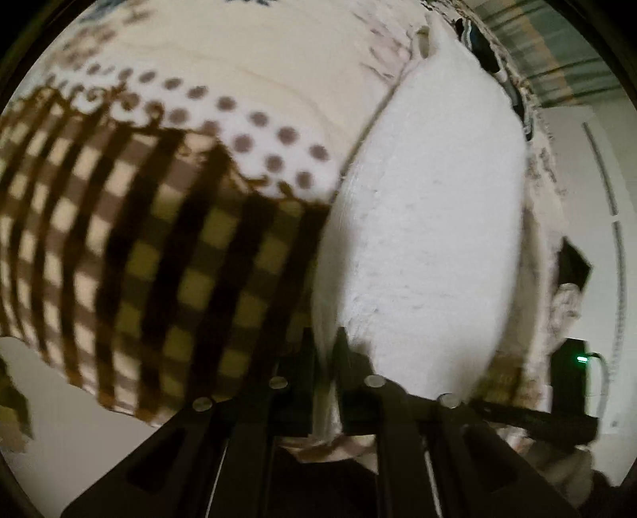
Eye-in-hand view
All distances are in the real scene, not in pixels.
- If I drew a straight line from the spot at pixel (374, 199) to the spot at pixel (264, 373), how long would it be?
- 11.5 cm.
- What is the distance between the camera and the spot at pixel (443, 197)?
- 16.0 cm.
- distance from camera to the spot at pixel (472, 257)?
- 17.7 cm.
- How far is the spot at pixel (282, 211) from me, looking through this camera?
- 12.2 cm.
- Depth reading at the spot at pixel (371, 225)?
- 13.2 cm.
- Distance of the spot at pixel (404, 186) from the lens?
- 14.3 cm.
